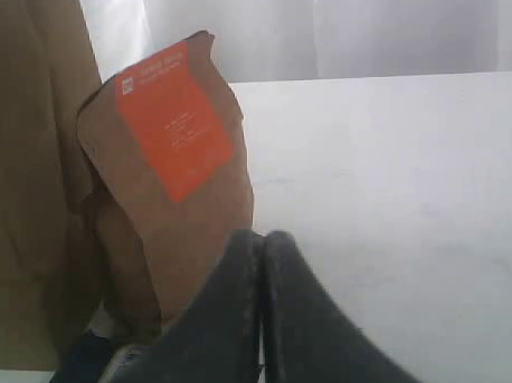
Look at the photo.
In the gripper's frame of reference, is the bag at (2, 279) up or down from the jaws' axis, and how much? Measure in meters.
down by 0.128
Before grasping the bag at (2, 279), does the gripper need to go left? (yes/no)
Yes
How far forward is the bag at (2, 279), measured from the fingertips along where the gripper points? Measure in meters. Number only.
0.177
